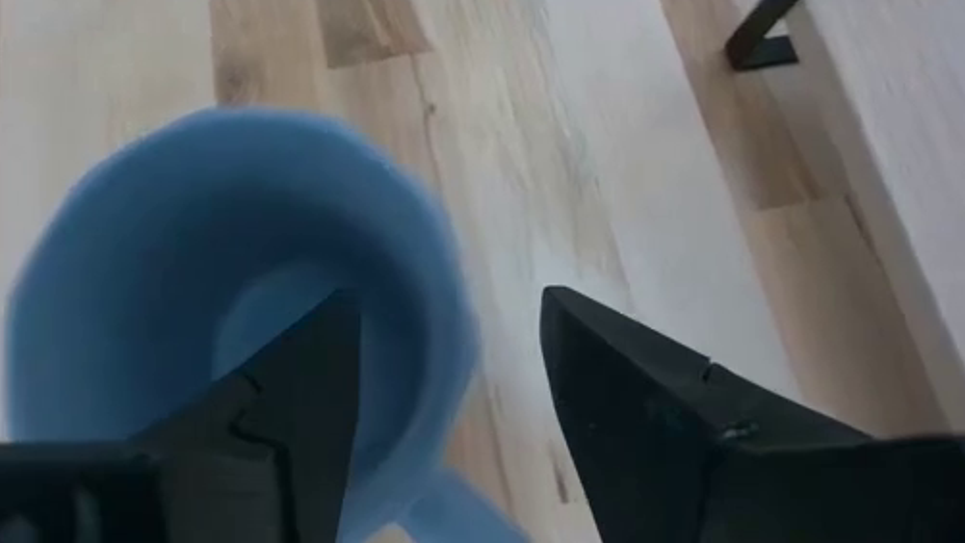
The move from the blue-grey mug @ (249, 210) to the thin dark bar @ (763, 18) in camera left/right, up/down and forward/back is 15.9 centimeters right, 6.3 centimeters up and 4.7 centimeters forward.
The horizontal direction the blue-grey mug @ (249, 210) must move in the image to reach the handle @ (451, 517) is right.
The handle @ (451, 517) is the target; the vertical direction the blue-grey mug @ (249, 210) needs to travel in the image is down.
